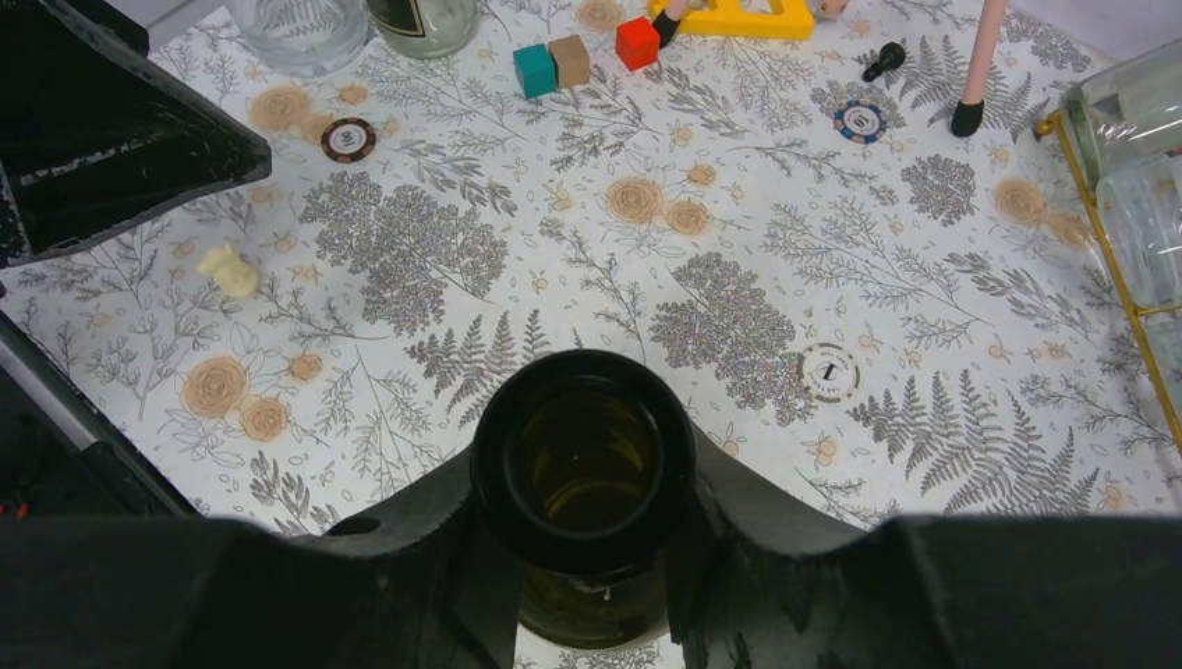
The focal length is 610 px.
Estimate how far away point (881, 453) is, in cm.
37.3
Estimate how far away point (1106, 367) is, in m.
0.397
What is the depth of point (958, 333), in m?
0.403
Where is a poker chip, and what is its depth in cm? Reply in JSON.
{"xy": [350, 138], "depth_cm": 44.3}
